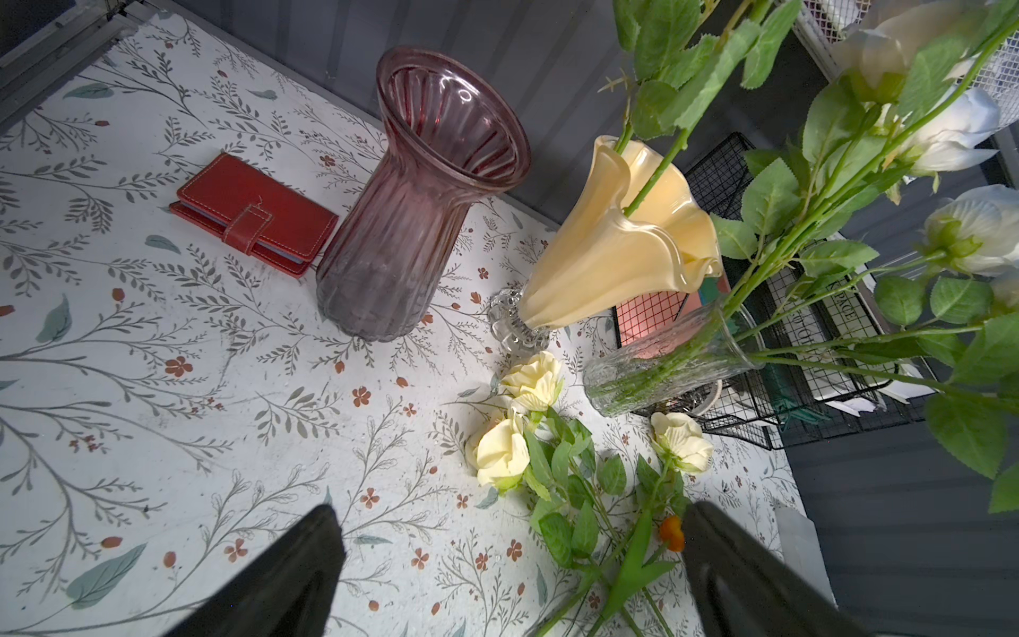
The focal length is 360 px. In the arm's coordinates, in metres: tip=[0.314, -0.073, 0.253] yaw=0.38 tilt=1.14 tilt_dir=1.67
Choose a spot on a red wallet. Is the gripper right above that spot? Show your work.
Red wallet: pixel (263, 220)
Going straight down, the gripper lands at: (342, 554)
Gap right in the image ≈ -0.127 m
Gap up in the image ≈ 0.227 m
Image right, in the arm's axes = (cos(yaw), sin(yaw)) = (cos(0.38), sin(0.38)) = (0.929, 0.371)
Image up, in the arm's axes = (-sin(yaw), cos(yaw)) = (-0.371, 0.929)
Move = gap right · image right + gap up · image up = -0.127 · (0.929, 0.371) + 0.227 · (-0.371, 0.929) = (-0.202, 0.164) m
Target = tip + move = (0.314, -0.073) + (-0.202, 0.164) = (0.112, 0.091) m
Distance to move = √((-0.202)² + 0.164²) = 0.260 m
Lined up (within 0.02 m)? 0.260 ≥ 0.02, so no
